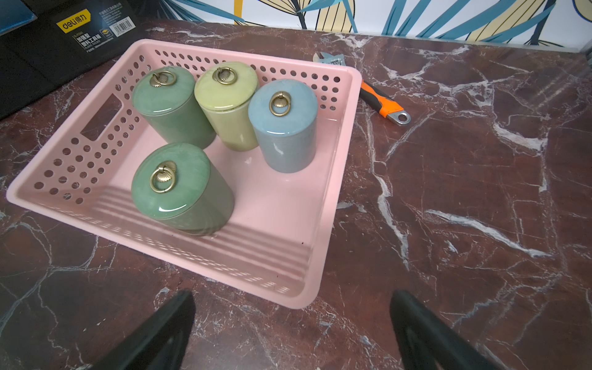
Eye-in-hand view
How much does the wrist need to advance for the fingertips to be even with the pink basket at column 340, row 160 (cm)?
13.1 cm
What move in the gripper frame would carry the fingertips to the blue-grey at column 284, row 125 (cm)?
left: 0.9 cm, up: 4.0 cm, forward: 15.9 cm
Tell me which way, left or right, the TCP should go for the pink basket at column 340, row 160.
right
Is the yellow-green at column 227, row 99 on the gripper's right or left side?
left
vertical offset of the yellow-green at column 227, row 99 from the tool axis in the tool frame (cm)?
up: 6.0 cm
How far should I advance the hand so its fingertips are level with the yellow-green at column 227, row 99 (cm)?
19.2 cm
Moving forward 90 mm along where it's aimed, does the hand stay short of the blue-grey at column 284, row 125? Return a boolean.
true
